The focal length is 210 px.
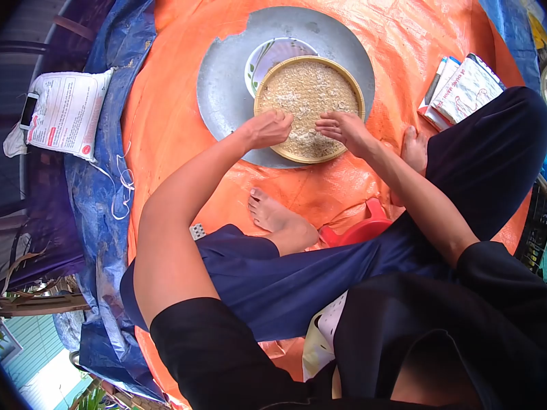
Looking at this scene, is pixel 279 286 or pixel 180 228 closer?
pixel 180 228

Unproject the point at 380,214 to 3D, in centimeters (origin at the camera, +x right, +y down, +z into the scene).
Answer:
(28.4, 2.6, 50.6)

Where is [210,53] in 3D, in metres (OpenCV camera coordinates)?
(-0.187, -0.435, 0.473)

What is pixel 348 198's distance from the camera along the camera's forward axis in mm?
562

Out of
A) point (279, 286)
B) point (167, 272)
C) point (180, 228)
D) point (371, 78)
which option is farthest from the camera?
point (371, 78)

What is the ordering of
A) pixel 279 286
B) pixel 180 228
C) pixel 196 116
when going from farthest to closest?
1. pixel 196 116
2. pixel 279 286
3. pixel 180 228

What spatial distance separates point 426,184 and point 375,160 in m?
0.108

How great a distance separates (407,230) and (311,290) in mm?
213

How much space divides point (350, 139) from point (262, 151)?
256 mm

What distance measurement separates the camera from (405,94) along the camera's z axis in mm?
457

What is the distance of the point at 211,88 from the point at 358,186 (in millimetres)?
513

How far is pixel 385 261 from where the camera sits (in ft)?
1.046

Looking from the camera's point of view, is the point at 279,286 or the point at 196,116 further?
the point at 196,116

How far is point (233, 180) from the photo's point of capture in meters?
0.622

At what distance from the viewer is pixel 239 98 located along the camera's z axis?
0.546 metres

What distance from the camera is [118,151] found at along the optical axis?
2.112 feet

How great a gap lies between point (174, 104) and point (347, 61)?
0.552 m

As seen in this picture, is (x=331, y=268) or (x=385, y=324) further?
(x=331, y=268)

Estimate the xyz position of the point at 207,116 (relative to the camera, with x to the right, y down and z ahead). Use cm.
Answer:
(-18.7, -24.9, 53.7)

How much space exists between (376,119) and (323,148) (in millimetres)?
184

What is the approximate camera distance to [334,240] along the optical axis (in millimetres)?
516

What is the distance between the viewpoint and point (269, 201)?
0.580 meters

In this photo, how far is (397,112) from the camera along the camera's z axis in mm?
489
